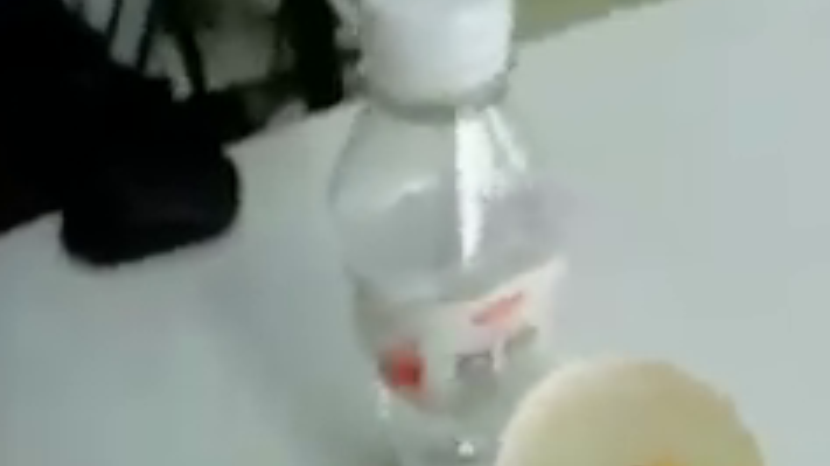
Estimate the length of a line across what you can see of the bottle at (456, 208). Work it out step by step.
Real span ≈ 5.2 cm
Endpoints: (340, 234), (548, 188)
Apparent span = sqrt((548 - 340)^2 + (234 - 188)^2) = 213 px
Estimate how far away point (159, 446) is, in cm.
24.8
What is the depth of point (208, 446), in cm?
24.9
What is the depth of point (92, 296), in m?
0.31
